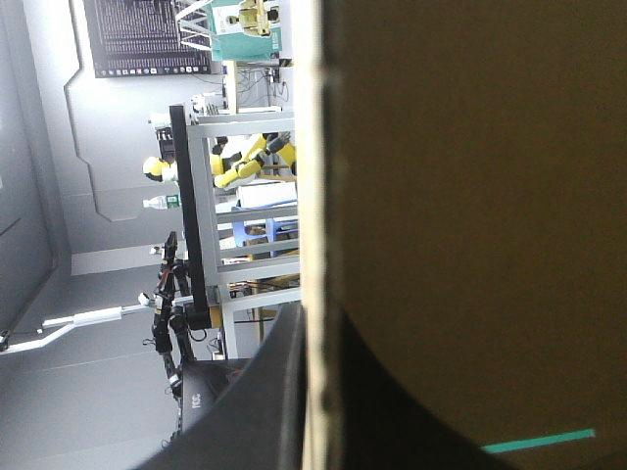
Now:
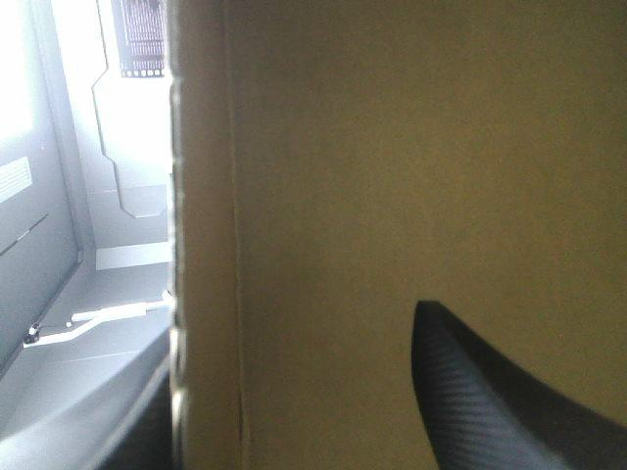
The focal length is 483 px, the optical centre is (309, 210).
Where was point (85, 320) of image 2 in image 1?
[58, 326]
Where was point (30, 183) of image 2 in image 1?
[1, 187]
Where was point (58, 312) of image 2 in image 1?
[29, 320]
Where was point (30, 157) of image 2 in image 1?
[1, 160]
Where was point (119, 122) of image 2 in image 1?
[93, 124]
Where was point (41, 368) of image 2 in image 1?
[13, 378]
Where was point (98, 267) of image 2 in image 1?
[73, 273]
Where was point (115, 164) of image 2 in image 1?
[90, 165]
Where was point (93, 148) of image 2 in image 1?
[66, 149]
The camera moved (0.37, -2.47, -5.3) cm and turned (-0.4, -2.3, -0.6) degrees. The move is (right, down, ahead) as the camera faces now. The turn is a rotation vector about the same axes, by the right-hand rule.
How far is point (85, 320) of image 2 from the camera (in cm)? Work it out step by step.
Match in image 1: (58, 326)
Lens distortion: small
Without the rotation = (58, 326) rotated by (0.4, 2.3, 0.6) degrees = (81, 318)
Shift in x = 81 − 85 = -4 px, too small to triangulate
Depth by eye ≈ 216.1 cm
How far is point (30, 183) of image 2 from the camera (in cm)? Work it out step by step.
Match in image 1: (1, 187)
Lens distortion: small
Without the rotation = (1, 187) rotated by (0.4, 2.3, 0.6) degrees = (28, 181)
Shift in x = 28 − 30 = -2 px, too small to triangulate
Depth by eye ≈ 404.7 cm
